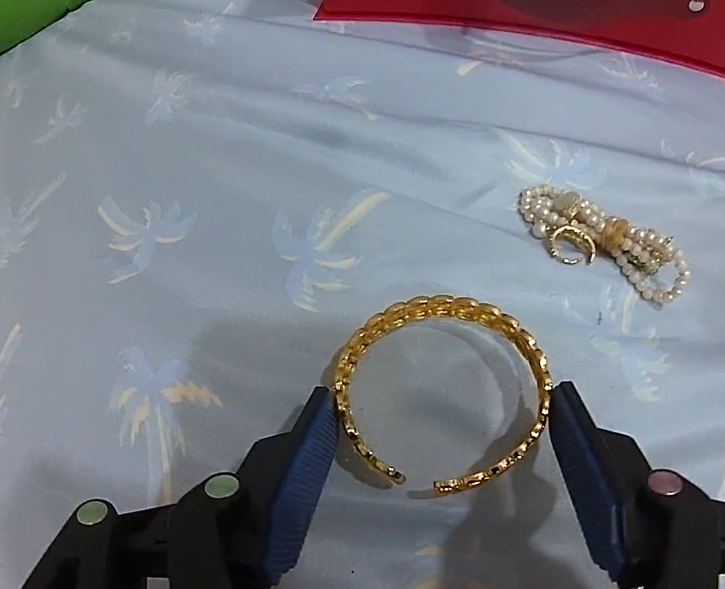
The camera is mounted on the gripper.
Q: please estimate depth for the spot at pixel (179,70)
1) 45.1 centimeters 2) 23.2 centimeters
A: 2) 23.2 centimeters
Q: What is the distance between the camera and the spot at pixel (254,10)?
1) 53.1 centimeters 2) 26.6 centimeters
A: 2) 26.6 centimeters
Q: Along the viewing direction, how far away is the spot at pixel (221,177)?
1) 18.5 centimeters 2) 37.4 centimeters
A: 1) 18.5 centimeters
Q: Distance of the spot at pixel (124,495) from the lens?
1) 12.5 centimeters 2) 8.5 centimeters
A: 1) 12.5 centimeters
Q: Compute the depth of the spot at pixel (215,35) in camera coordinates.
1) 14.0 centimeters 2) 4.4 centimeters 3) 7.8 centimeters 4) 25.1 centimeters
A: 4) 25.1 centimeters
Q: closest to cam between the spot at pixel (619,559) and the spot at pixel (577,34)?
1) the spot at pixel (619,559) 2) the spot at pixel (577,34)
A: 1) the spot at pixel (619,559)
